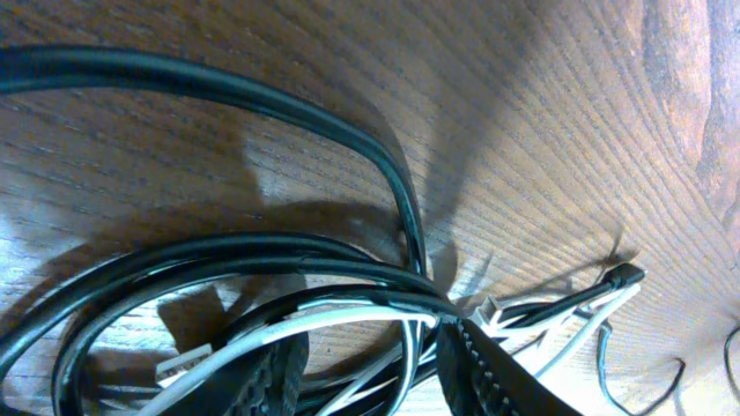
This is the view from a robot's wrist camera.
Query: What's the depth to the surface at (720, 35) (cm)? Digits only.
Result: 10.7
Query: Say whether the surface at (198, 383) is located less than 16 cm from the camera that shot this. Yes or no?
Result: Yes
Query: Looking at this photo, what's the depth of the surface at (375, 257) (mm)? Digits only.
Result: 101
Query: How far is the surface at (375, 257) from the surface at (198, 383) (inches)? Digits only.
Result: 2.0
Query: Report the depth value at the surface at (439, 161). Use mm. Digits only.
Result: 90
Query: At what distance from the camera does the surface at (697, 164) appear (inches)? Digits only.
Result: 6.0
